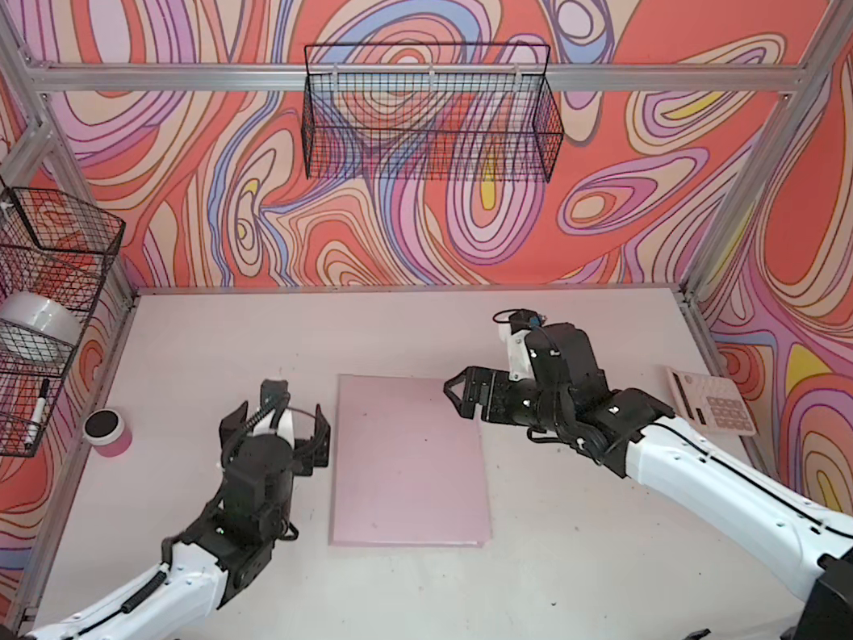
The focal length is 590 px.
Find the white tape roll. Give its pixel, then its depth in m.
(27, 309), 0.765 m
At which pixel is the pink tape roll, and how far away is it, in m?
(103, 428), 0.956 m
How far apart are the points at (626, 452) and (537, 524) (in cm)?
38.6
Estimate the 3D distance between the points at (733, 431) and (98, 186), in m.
1.20
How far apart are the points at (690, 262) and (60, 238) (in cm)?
121.7
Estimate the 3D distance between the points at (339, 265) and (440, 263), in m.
0.21
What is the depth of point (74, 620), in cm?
47.4
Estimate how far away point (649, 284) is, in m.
1.29
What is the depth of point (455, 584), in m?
0.86
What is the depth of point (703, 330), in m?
1.24
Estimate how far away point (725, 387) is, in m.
1.08
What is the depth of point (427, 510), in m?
0.92
